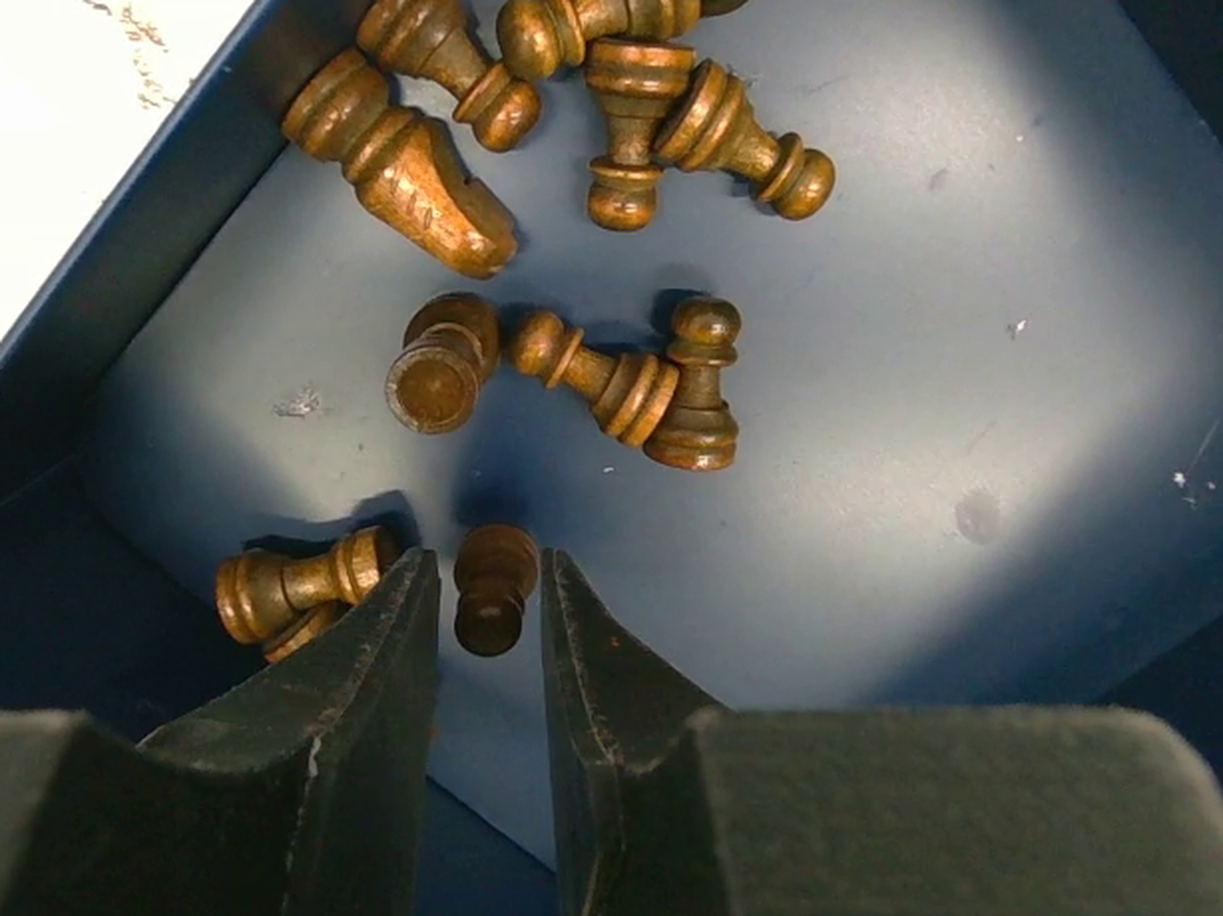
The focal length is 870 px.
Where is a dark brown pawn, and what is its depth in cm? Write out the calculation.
Pixel: (443, 369)
Endpoints: (405, 342), (483, 382)
Size in pixels = √((483 - 405)² + (382 - 342)²) = 88 px
Real size ≈ 1.3 cm
Distance from the camera = focal length · real size / size in pixels = 870 · 1.3 / 88 = 12.9 cm
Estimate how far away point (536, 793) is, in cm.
18.8
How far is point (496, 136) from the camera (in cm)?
12.7
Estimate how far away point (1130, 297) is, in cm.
14.4
